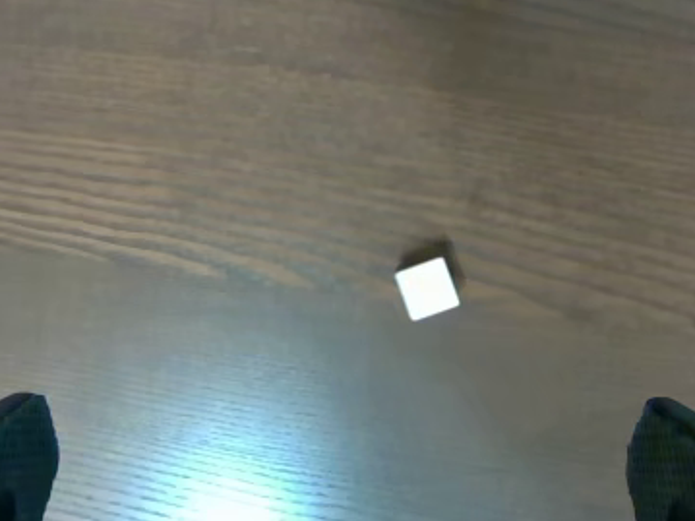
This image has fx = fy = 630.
Give the horizontal offset in the image from the fingertips to the white block at pixel (428, 289). -> Right 56 millimeters
How far back from the lens is the white block at pixel (428, 289)? -> 376 millimeters
